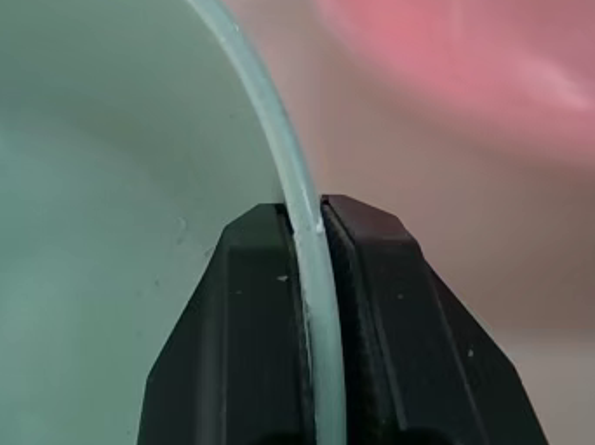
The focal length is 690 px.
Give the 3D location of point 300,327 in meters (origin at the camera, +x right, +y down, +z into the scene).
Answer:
(0.000, 0.010, 0.067)

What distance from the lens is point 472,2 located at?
0.196m

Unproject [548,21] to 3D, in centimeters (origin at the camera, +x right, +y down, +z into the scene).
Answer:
(6.8, -5.5, 18.9)

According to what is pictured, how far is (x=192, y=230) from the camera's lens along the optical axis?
11.6cm

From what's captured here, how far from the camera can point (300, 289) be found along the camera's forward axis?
71 mm

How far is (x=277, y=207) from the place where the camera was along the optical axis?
0.080 m

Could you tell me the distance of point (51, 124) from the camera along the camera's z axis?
0.124 m

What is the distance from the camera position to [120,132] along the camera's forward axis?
4.66 inches

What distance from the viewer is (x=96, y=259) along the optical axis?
12.5cm

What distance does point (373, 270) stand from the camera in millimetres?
71

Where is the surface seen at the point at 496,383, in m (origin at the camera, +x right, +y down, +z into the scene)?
(0.018, 0.015, 0.065)

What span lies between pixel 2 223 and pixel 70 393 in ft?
0.116

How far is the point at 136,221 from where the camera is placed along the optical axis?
0.400 ft

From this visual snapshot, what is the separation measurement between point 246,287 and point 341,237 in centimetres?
1.3
